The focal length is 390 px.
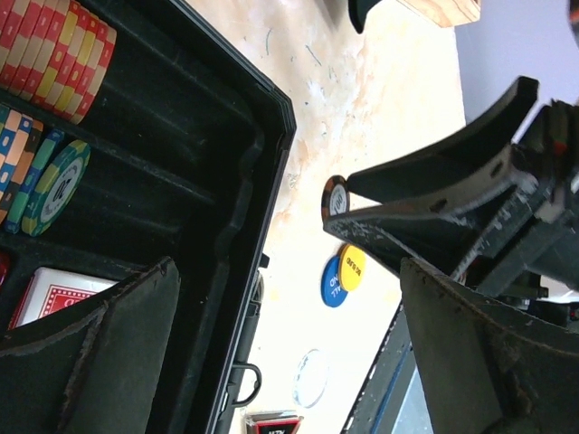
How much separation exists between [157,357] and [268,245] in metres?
0.17

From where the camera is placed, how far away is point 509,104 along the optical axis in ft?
0.63

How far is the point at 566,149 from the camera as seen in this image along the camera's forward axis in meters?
0.16

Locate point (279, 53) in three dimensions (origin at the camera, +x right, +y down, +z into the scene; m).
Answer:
(-0.007, -0.116, 0.278)

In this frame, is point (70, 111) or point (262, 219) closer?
point (70, 111)

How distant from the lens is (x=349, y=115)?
1.188 ft

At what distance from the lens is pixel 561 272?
187 mm

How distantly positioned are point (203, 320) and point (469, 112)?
2.420 feet

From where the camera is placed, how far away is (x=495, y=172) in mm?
164

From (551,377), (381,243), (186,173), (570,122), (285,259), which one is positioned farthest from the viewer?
(285,259)

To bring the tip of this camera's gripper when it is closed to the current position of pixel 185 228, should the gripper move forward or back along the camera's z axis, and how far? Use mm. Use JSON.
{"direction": "forward", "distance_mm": 61}

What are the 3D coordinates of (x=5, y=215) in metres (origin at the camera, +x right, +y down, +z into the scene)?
(-0.090, 0.000, 0.123)

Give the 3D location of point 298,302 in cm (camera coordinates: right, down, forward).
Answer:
(0.7, 7.0, 32.3)

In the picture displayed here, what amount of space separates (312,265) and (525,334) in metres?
0.26

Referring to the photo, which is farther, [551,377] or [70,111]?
[70,111]

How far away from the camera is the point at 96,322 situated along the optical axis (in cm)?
8.7

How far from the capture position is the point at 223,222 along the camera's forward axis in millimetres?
200

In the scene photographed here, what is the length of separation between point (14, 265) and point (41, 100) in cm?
5.9

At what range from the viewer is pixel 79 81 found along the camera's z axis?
131 mm

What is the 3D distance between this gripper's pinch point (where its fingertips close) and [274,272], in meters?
0.15

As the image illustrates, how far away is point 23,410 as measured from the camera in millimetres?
63

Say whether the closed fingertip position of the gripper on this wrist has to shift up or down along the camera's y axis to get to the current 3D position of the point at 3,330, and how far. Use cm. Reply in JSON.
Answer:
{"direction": "down", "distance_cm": 2.2}

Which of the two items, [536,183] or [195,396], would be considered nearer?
[536,183]

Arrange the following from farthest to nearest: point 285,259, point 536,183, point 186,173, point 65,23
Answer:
point 285,259
point 186,173
point 536,183
point 65,23

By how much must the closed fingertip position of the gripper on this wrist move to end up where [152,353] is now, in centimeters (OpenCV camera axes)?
(-4.2, 2.3, -3.0)

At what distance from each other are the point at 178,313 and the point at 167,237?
40 mm

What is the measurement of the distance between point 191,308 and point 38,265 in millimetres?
71
